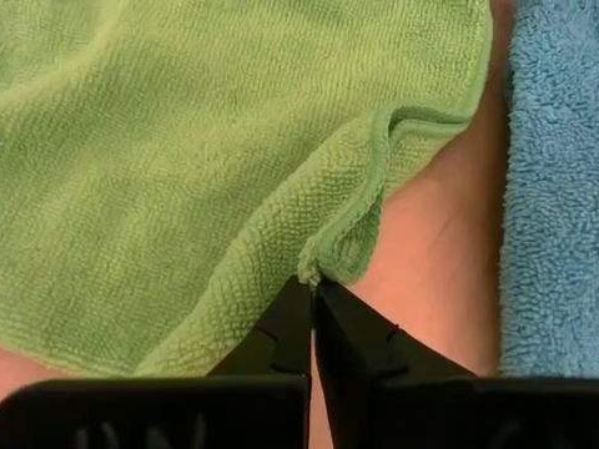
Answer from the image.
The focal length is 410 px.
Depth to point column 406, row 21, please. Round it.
17 cm
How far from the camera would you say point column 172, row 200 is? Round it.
13 cm
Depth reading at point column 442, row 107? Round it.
15 cm
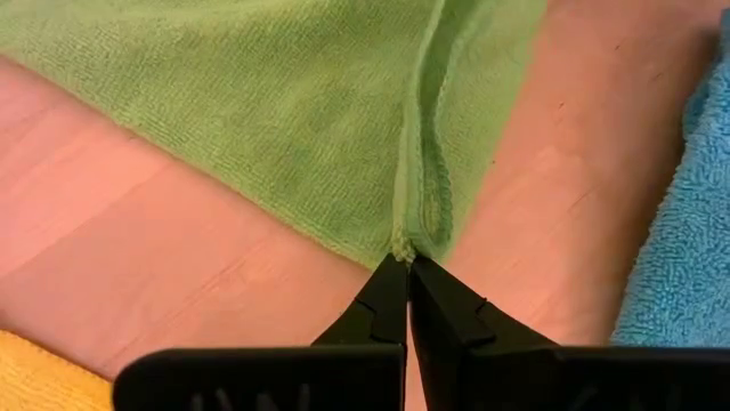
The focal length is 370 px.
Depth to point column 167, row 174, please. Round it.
14 cm
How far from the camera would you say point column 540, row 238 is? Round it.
16 cm
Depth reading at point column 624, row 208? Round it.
16 cm
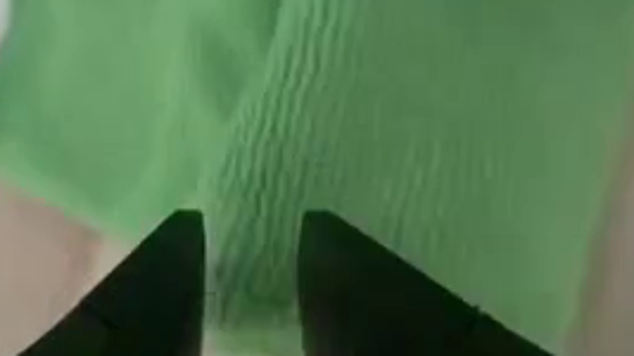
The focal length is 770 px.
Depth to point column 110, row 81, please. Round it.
18 cm
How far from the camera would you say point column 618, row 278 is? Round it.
14 cm
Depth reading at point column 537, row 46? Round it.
14 cm
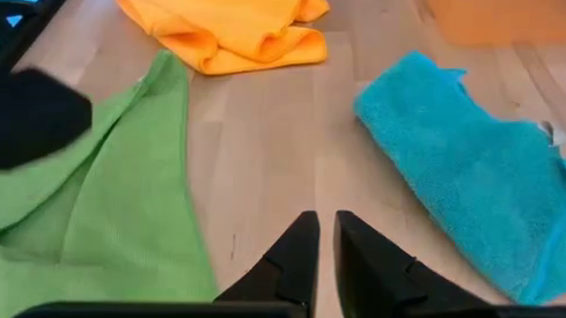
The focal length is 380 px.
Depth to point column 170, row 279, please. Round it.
28 cm
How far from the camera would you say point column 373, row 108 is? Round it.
35 cm
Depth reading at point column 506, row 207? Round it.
27 cm
